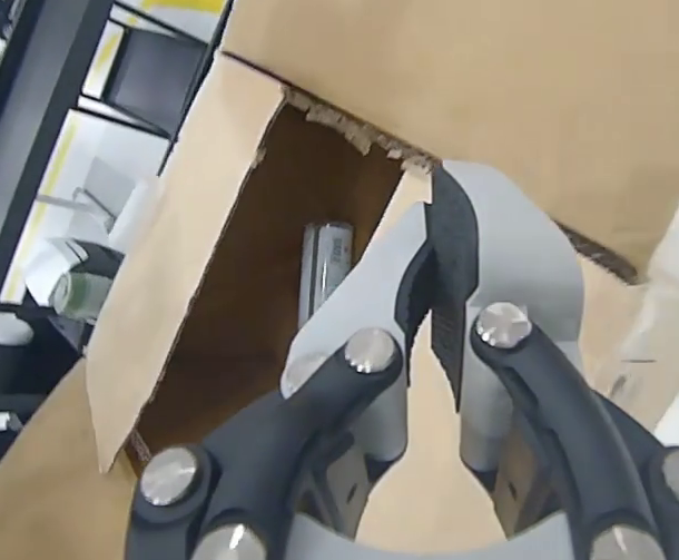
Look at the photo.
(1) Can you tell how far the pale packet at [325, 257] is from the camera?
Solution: I'd estimate 42.4 cm.
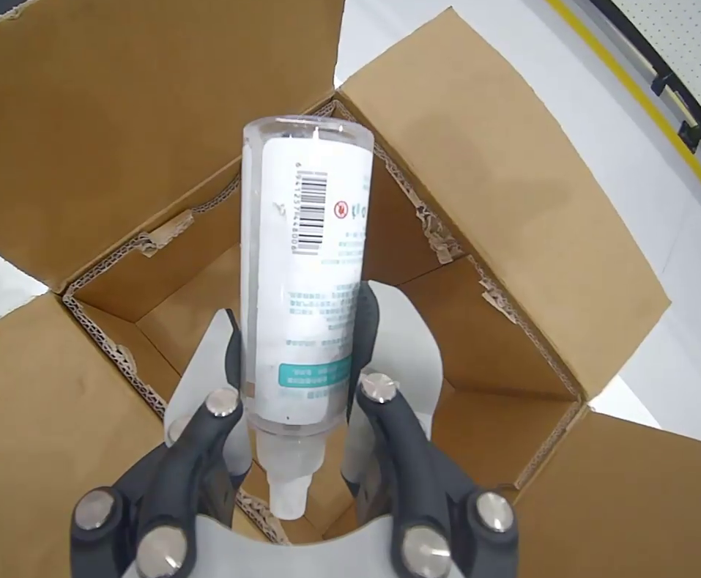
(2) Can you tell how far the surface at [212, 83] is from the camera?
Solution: I'd estimate 17.3 cm.
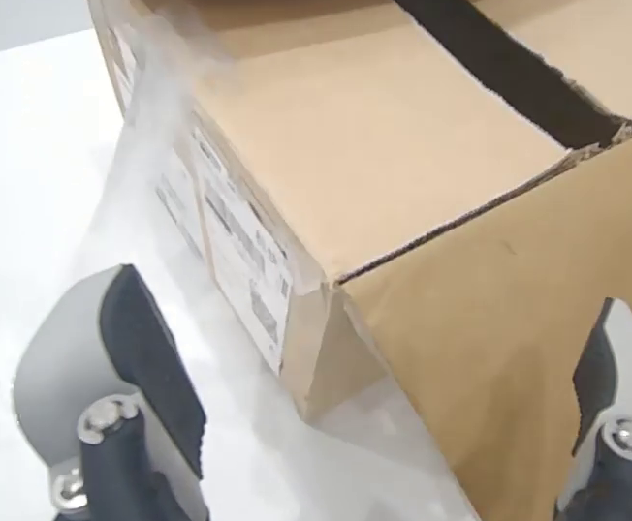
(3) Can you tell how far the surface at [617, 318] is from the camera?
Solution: I'd estimate 10.4 cm.
